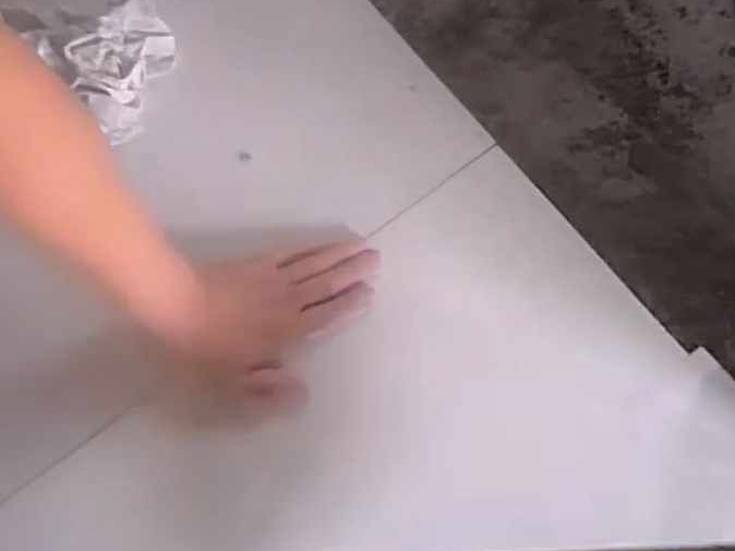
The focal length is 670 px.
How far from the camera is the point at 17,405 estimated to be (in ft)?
1.806

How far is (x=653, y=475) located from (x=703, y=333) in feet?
0.421

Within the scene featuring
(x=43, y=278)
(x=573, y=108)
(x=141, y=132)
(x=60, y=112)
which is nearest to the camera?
(x=60, y=112)

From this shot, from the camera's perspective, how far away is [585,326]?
579 millimetres

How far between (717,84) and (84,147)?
2.130 ft

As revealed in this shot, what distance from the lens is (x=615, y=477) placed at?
0.557 meters

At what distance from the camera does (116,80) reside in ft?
1.882

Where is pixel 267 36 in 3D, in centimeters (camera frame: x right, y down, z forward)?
(-9.6, -23.2, 63.0)

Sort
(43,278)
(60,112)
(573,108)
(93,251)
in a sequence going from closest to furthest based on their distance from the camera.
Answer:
1. (60,112)
2. (93,251)
3. (43,278)
4. (573,108)

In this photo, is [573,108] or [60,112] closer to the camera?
[60,112]

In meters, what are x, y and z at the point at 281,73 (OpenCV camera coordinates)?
(-0.082, -0.194, 0.627)

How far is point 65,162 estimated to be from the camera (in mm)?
389

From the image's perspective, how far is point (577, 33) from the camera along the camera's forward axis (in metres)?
0.705

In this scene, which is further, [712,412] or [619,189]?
[619,189]

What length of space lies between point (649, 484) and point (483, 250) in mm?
233

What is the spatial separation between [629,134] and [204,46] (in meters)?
0.428

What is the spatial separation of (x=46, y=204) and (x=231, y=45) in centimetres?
29.3

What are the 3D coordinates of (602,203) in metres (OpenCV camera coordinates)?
(0.228, -0.072, 0.641)

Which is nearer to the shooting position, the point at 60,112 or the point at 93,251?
the point at 60,112

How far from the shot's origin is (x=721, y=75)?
2.343 ft

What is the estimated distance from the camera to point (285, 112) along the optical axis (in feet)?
2.027

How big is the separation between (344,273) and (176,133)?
0.659ft

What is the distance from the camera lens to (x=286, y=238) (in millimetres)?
574
